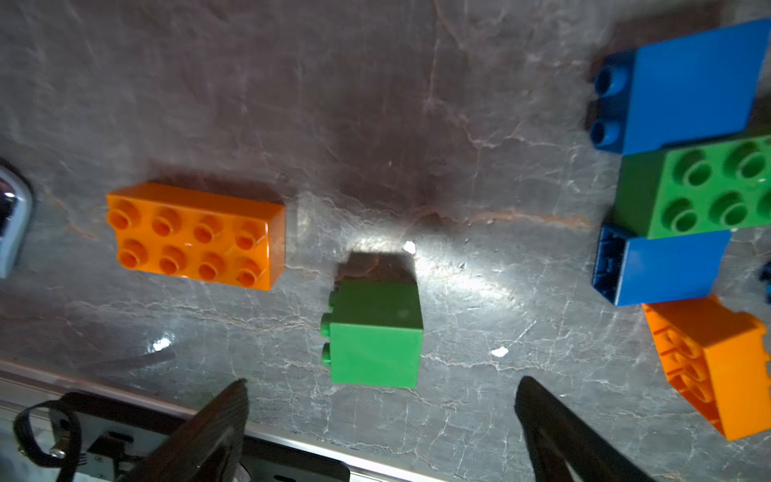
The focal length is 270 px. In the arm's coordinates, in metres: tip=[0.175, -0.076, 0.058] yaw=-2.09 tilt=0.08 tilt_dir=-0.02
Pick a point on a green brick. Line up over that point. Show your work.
Green brick: at (692, 189)
Going straight down, the gripper lands at: (382, 349)
Error right in the picture ≈ 0.110 m
Error up in the picture ≈ 0.061 m
Picture right, in the arm's axes = (cos(yaw), sin(yaw)) = (cos(-2.09), sin(-2.09)) = (-0.496, -0.868)
Picture up, in the arm's axes = (-sin(yaw), cos(yaw)) = (0.868, -0.496)
Move = error right × picture right + error up × picture up = 0.110 × (-0.496, -0.868) + 0.061 × (0.868, -0.496) = (-0.002, -0.126) m
Goal = tip + move = (0.175, -0.076) + (-0.002, -0.126) = (0.173, -0.202) m
Length of the move = √((-0.002)² + (-0.126)²) = 0.126 m
Lined up before moving (within 0.02 m)? 0.126 ≥ 0.02, so no
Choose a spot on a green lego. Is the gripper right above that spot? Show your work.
Green lego: at (373, 323)
Going straight down, the gripper lands at: (382, 349)
Error right in the picture ≈ -0.003 m
Error up in the picture ≈ 0.011 m
Picture right, in the arm's axes = (cos(yaw), sin(yaw)) = (cos(-2.09), sin(-2.09)) = (-0.496, -0.868)
Picture up, in the arm's axes = (-sin(yaw), cos(yaw)) = (0.868, -0.496)
Move = error right × picture right + error up × picture up = -0.003 × (-0.496, -0.868) + 0.011 × (0.868, -0.496) = (0.011, -0.003) m
Goal = tip + move = (0.175, -0.076) + (0.011, -0.003) = (0.186, -0.079) m
Length of the move = √(0.011² + (-0.003)²) = 0.011 m
Lined up (within 0.02 m)? 0.011 < 0.02, so yes
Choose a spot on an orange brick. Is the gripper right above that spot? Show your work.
Orange brick: at (186, 233)
Going straight down, the gripper lands at: (382, 349)
Error right in the picture ≈ -0.080 m
Error up in the picture ≈ 0.042 m
Picture right, in the arm's axes = (cos(yaw), sin(yaw)) = (cos(-2.09), sin(-2.09)) = (-0.496, -0.868)
Picture up, in the arm's axes = (-sin(yaw), cos(yaw)) = (0.868, -0.496)
Move = error right × picture right + error up × picture up = -0.080 × (-0.496, -0.868) + 0.042 × (0.868, -0.496) = (0.076, 0.049) m
Goal = tip + move = (0.175, -0.076) + (0.076, 0.049) = (0.251, -0.027) m
Length of the move = √(0.076² + 0.049²) = 0.090 m
Lined up (within 0.02 m)? 0.090 ≥ 0.02, so no
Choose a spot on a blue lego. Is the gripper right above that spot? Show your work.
Blue lego: at (676, 89)
Going straight down, the gripper lands at: (382, 349)
Error right in the picture ≈ 0.097 m
Error up in the picture ≈ 0.091 m
Picture right, in the arm's axes = (cos(yaw), sin(yaw)) = (cos(-2.09), sin(-2.09)) = (-0.496, -0.868)
Picture up, in the arm's axes = (-sin(yaw), cos(yaw)) = (0.868, -0.496)
Move = error right × picture right + error up × picture up = 0.097 × (-0.496, -0.868) + 0.091 × (0.868, -0.496) = (0.031, -0.129) m
Goal = tip + move = (0.175, -0.076) + (0.031, -0.129) = (0.206, -0.205) m
Length of the move = √(0.031² + (-0.129)²) = 0.133 m
Lined up (within 0.02 m)? 0.133 ≥ 0.02, so no
